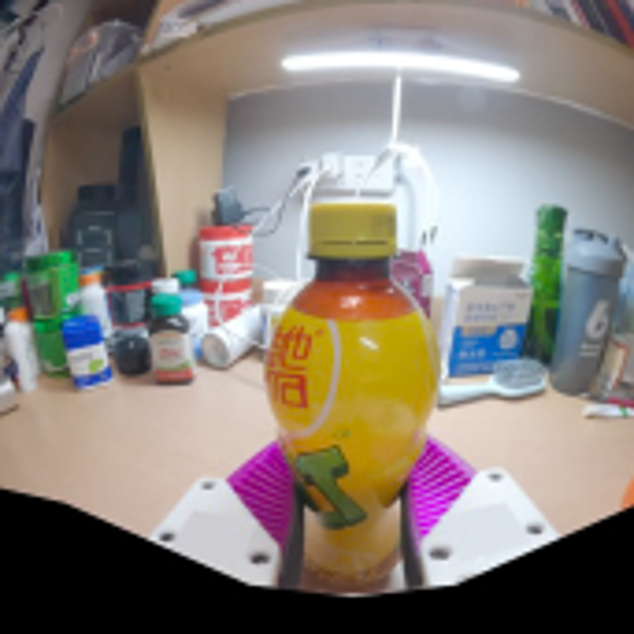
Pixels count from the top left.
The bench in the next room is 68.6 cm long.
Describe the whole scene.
A yellow-capped bottle stands between the fingers of a gripper, above a light wooden desk. Behind it are assorted bottles and containers, a blue and white box, a hairbrush and a grey shaker bottle. A bright light bar is mounted under the shelf, with white cables and sockets on the wall below.
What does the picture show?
A gripper with purple ribbed fingers is around a yellow-labelled drink bottle in front of a cluttered desk.
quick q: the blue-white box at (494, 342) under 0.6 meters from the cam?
yes
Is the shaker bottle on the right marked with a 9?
No, it's marked with a 6.
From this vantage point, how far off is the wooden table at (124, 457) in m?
0.243 meters
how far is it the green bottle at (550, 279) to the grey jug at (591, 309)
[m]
0.094 meters
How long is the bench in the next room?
The bench in the next room is 68.6 cm long.
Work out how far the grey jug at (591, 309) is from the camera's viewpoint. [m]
0.293 meters
